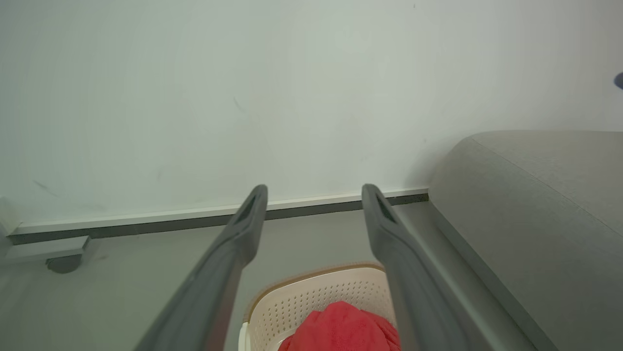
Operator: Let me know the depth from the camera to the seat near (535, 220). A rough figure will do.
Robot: 43 cm
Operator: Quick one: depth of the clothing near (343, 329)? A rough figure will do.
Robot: 39 cm
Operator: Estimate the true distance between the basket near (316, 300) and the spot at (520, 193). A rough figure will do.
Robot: 45 cm
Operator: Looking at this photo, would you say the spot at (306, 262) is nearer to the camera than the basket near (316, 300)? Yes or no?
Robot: no
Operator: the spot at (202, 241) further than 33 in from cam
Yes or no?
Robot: no
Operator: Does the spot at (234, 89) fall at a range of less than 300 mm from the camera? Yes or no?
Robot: no
